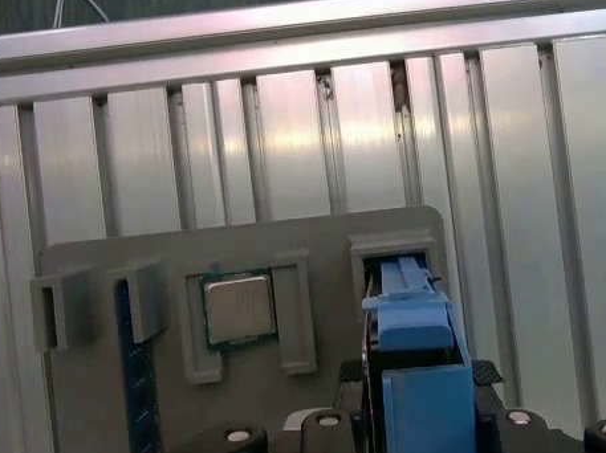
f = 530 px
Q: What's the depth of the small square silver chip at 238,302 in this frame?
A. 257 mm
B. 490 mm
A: A
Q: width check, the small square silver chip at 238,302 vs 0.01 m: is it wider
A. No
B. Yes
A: B
